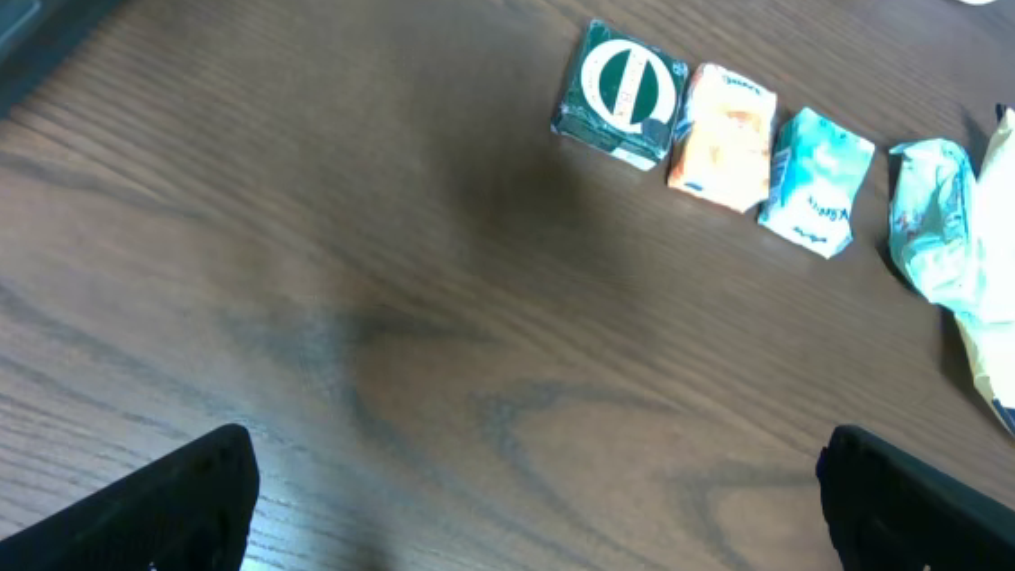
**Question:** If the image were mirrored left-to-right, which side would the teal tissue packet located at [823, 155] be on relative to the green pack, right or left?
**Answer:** Left.

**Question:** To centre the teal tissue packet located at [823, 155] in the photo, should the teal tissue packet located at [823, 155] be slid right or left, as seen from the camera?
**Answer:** Left.

